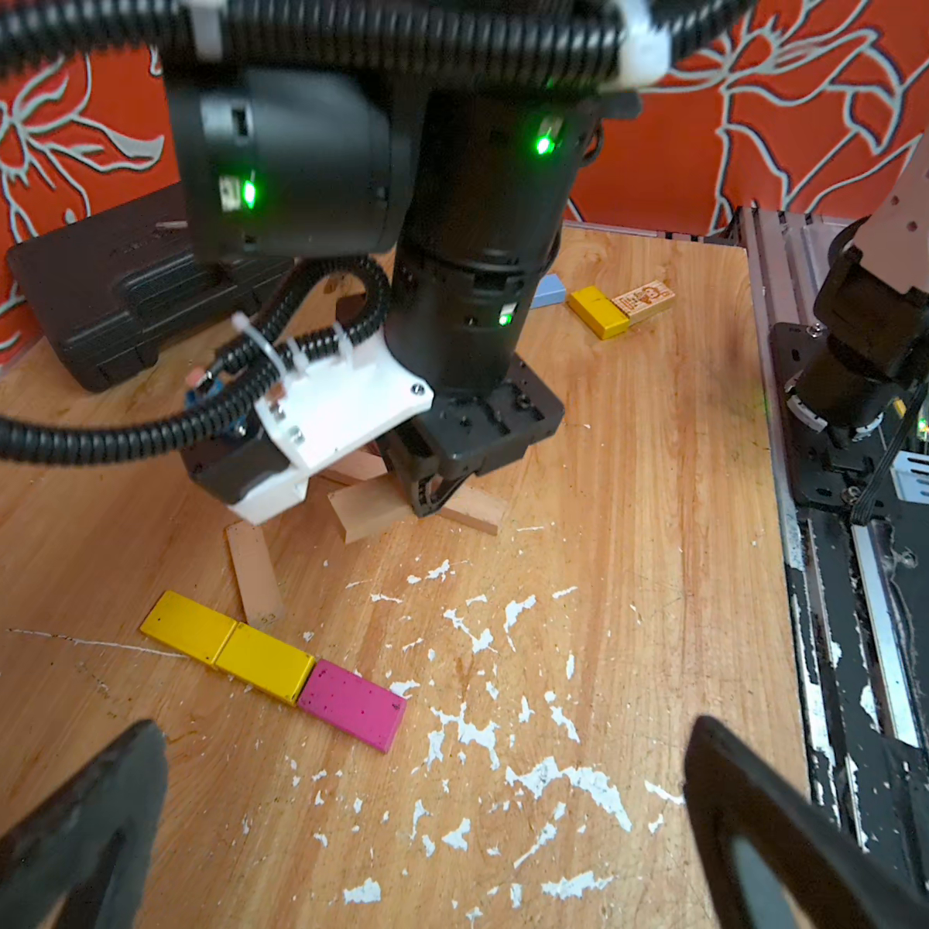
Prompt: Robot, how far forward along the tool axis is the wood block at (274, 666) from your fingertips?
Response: Approximately 6.9 inches.

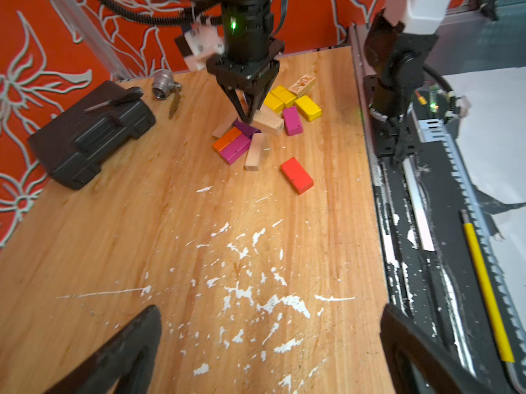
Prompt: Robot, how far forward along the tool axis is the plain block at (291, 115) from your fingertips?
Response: Approximately 15.7 inches.

